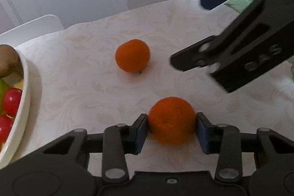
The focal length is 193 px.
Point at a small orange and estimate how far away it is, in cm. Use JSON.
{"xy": [171, 120], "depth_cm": 12.5}
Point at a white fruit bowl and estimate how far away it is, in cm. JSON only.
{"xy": [23, 102], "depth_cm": 14.2}
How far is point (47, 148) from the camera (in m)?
0.07
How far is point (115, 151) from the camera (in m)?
0.08
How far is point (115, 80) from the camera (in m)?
0.19
